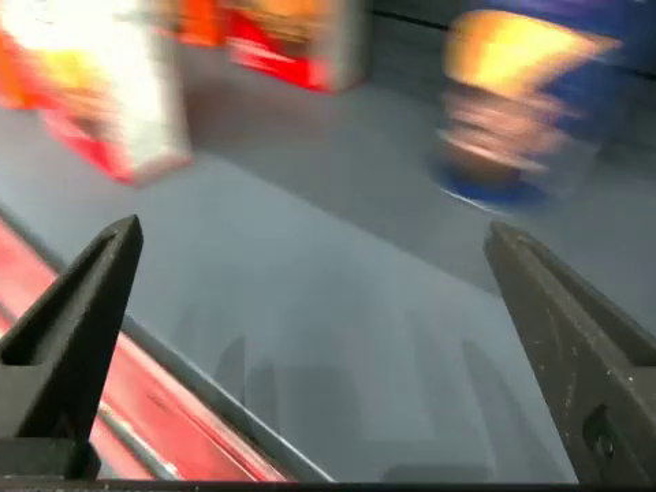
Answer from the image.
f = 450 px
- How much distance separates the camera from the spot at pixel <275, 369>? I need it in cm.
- 21 cm.
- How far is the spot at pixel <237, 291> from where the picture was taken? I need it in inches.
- 10 in.
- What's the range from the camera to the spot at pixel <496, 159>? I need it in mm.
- 294 mm.
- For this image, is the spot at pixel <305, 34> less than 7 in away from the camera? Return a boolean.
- False
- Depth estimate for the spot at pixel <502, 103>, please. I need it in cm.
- 27 cm.
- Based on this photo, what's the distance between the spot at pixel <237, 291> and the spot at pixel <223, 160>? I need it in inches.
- 5 in.
